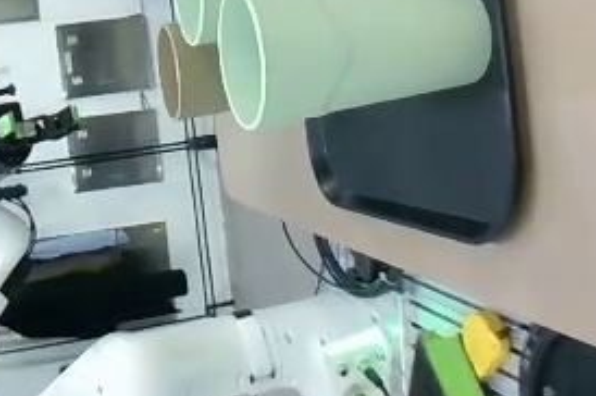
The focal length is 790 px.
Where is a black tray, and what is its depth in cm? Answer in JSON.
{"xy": [427, 162], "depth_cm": 57.2}
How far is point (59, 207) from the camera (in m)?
4.104
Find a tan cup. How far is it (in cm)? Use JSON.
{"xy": [190, 68], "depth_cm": 65.9}
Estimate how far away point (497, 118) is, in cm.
47.4
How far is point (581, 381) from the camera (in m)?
0.599
